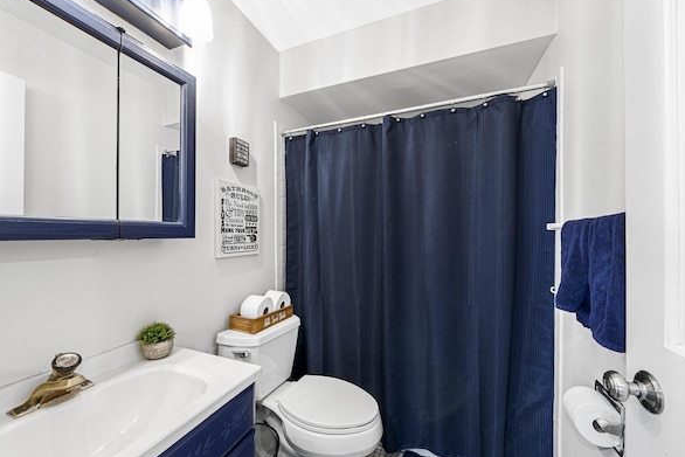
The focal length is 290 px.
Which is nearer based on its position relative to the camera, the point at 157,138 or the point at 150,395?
the point at 150,395

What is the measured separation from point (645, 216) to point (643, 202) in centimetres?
3

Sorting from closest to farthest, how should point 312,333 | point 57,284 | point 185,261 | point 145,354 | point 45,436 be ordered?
point 45,436, point 57,284, point 145,354, point 185,261, point 312,333

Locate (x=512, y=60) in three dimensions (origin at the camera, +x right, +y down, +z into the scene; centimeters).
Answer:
(82, -81, 145)

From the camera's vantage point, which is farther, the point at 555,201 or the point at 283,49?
the point at 283,49

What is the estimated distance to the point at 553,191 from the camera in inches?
50.9

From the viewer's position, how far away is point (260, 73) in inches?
62.7

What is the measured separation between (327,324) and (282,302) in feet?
1.21

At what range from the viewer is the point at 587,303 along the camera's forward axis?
0.82 meters

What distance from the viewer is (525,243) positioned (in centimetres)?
137

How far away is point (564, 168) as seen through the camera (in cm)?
121

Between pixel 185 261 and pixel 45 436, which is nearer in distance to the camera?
pixel 45 436

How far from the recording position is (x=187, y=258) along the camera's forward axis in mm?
1164

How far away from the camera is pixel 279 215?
5.78ft

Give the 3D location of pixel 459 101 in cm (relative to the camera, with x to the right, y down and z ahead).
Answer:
(56, -61, 144)

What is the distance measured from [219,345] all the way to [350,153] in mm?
1165

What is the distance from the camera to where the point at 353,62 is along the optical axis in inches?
63.2

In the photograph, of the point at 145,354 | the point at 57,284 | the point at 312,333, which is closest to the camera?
the point at 57,284

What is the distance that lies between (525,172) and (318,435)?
1.43 m

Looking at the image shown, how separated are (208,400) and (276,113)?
152cm

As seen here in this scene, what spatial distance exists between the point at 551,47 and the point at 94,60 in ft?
5.71

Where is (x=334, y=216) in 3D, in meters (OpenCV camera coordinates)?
(-0.05, -0.07, 1.68)

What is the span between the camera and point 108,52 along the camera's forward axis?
0.88 m
